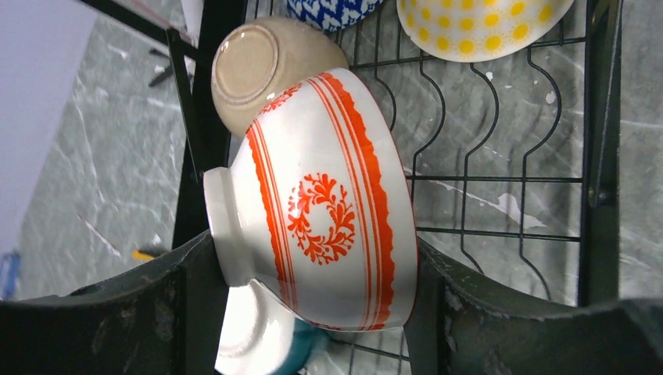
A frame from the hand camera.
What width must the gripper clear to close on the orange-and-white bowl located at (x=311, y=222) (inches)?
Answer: Looks like 2.5 in.
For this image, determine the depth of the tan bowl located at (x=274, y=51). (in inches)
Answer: Maybe 9.0 in.
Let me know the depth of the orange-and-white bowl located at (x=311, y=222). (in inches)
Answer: I'd estimate 3.9 in.
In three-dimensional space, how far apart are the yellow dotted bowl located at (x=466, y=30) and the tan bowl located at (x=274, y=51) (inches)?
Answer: 4.9 in or so.
